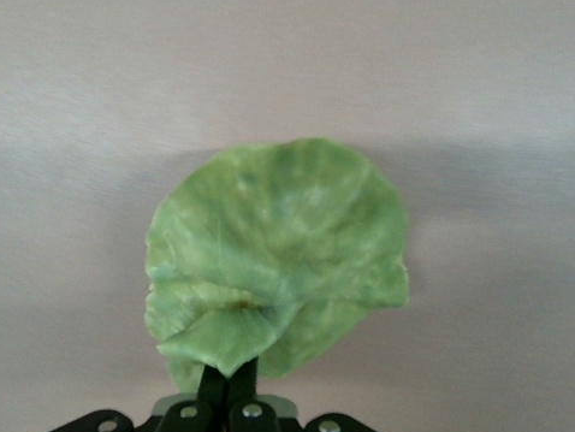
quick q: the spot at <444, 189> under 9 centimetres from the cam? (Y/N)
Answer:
N
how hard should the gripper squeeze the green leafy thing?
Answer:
gently, it could crush or tear
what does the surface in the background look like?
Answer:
plain grey, like brushed steel
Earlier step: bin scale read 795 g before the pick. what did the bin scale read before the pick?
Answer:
795 g
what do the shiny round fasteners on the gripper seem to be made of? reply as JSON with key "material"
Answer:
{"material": "metal"}
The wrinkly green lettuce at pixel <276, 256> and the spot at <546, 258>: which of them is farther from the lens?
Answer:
The spot at <546, 258>
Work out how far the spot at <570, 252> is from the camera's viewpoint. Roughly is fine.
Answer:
21 centimetres
